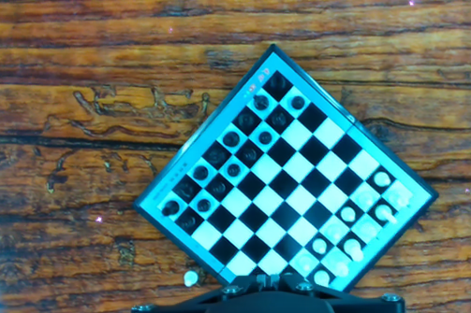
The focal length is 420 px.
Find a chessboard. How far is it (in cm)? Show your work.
Pixel: (283, 195)
Edges: (203, 125), (366, 271)
Span in pixels = sqrt((366 - 203)^2 + (271 - 125)^2) = 219 px
True span ≈ 21.9 cm
Distance = focal length * true span / span in pixels = 420 * 21.9 / 219 = 42.0 cm
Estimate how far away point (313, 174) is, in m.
0.416
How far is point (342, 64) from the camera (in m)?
0.421
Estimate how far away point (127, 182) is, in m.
0.435
